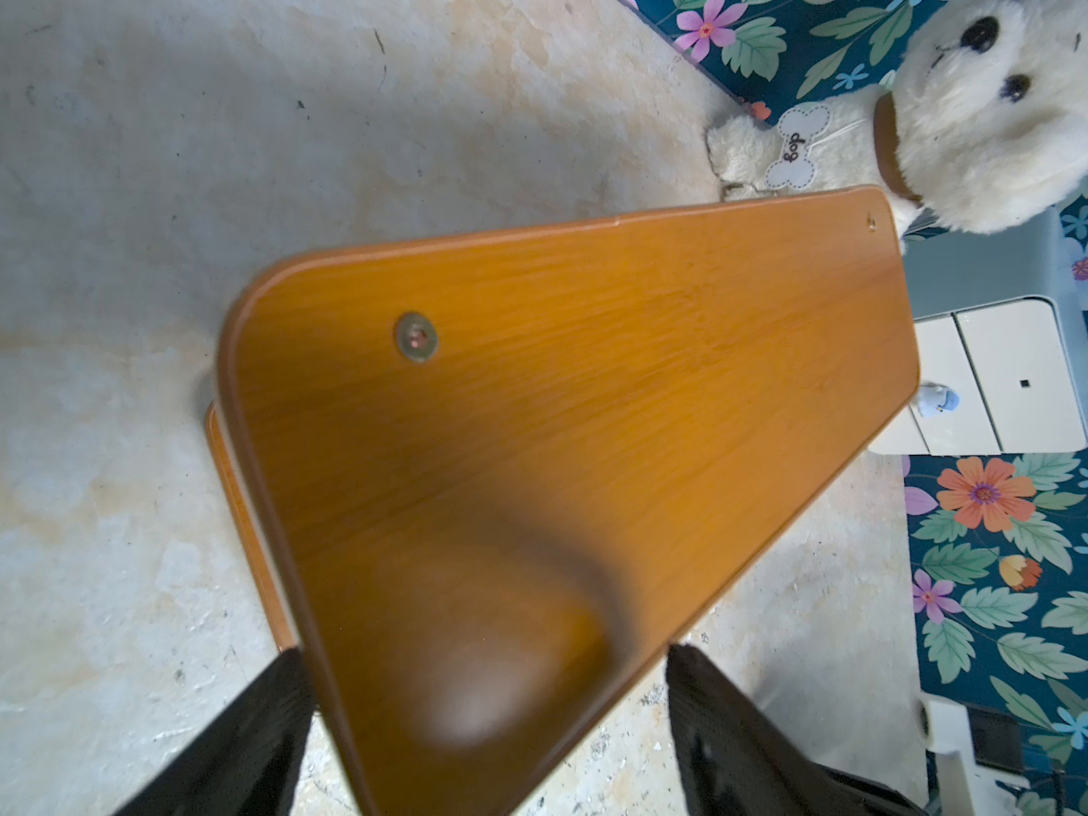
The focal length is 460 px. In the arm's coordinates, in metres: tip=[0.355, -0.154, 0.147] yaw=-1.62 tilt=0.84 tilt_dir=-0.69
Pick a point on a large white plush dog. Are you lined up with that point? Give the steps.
Large white plush dog: pixel (989, 131)
Where the gripper would land if it went straight down: (499, 668)
Offset right in the picture ≈ 0.331 m
Offset up in the picture ≈ 0.237 m
Picture right, in the arm's axes = (cos(yaw), sin(yaw)) = (cos(-1.62), sin(-1.62)) = (-0.049, -0.999)
Picture up, in the arm's axes = (-sin(yaw), cos(yaw)) = (0.999, -0.049)
Move = offset right × picture right + offset up × picture up = 0.331 × (-0.049, -0.999) + 0.237 × (0.999, -0.049) = (0.221, -0.342) m
Target = tip + move = (0.355, -0.154) + (0.221, -0.342) = (0.576, -0.496) m
Length of the move = √(0.221² + (-0.342)²) = 0.407 m
Lined up (within 0.02 m)? 0.407 ≥ 0.02, so no
